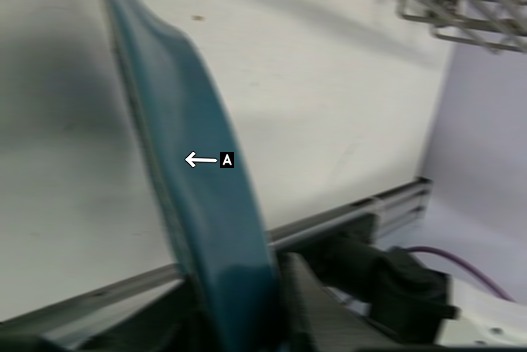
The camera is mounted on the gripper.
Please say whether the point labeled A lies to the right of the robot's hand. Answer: No
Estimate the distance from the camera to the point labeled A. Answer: Roughly 10.9 centimetres
